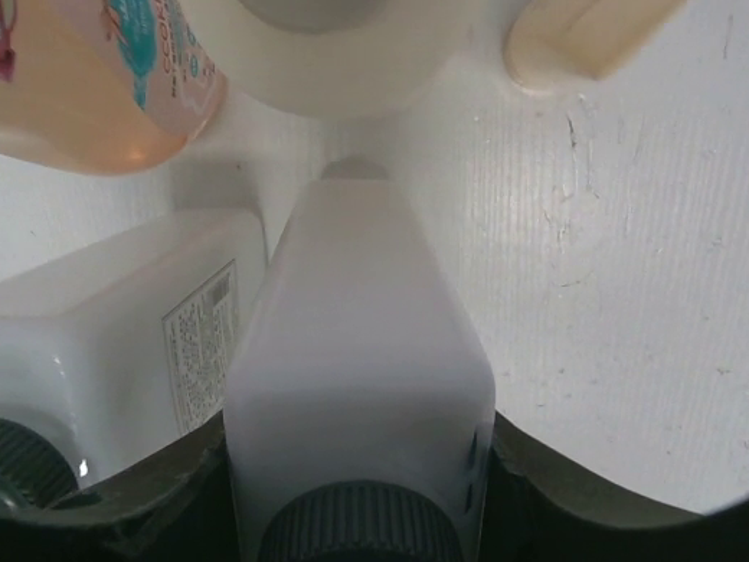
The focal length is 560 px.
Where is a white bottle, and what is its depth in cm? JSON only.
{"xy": [359, 398], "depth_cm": 9.2}
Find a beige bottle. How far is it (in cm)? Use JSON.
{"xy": [78, 74], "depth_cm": 13.4}
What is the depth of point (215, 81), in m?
0.23
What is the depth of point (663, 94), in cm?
23.3
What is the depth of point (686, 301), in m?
0.26
